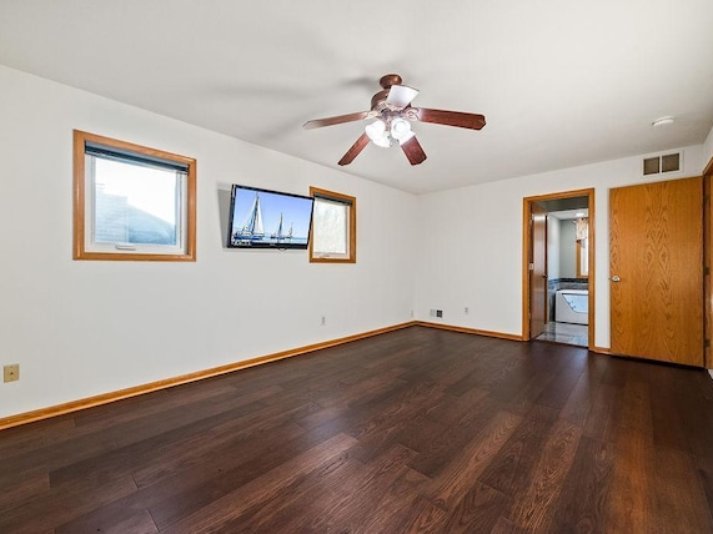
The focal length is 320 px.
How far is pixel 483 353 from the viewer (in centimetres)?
401

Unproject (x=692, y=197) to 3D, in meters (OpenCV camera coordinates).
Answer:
(3.66, -0.76, 3.61)

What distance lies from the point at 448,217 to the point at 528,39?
3.76 meters

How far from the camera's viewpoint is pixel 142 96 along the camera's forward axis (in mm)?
2492

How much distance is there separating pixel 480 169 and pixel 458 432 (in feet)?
11.4

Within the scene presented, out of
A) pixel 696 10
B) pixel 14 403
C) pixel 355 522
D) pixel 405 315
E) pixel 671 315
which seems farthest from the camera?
pixel 405 315

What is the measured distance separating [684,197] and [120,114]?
5.69 m

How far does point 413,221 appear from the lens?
593 centimetres

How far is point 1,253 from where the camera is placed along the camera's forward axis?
6.82 ft

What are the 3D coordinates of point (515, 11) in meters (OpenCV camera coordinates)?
(0.82, -1.33, 1.70)

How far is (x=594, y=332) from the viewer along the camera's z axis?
416 cm

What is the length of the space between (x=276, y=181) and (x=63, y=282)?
2177 mm

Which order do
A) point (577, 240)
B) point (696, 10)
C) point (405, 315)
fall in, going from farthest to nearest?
point (577, 240), point (405, 315), point (696, 10)

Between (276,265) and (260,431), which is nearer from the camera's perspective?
(260,431)

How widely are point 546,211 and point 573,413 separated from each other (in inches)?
160

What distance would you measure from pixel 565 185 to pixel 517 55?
2.99 metres

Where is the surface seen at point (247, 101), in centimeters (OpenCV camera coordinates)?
(-89, -134, 258)

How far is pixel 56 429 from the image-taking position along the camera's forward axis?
207 cm

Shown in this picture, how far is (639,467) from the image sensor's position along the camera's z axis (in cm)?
178

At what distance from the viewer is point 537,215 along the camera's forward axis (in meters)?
5.01

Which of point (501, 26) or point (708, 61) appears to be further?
point (708, 61)

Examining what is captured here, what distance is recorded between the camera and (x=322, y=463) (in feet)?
5.80

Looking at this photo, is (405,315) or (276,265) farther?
(405,315)
